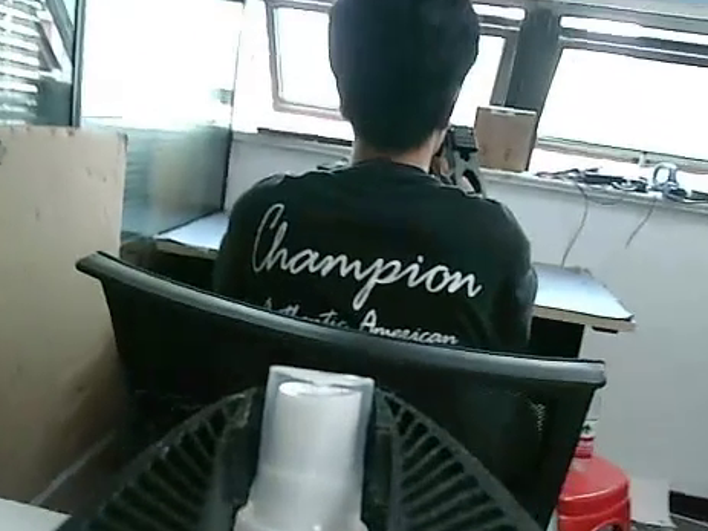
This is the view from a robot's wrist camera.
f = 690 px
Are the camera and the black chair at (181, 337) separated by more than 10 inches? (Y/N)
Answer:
Y.
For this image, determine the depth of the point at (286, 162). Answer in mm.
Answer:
Approx. 2229 millimetres.
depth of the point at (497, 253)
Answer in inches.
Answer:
Approx. 33.6 inches.
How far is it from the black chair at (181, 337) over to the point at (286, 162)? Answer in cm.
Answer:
Approx. 165.5 centimetres.
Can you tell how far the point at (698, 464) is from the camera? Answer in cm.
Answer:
Approx. 230.0 centimetres.
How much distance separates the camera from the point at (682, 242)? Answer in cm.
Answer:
Approx. 217.3 centimetres.
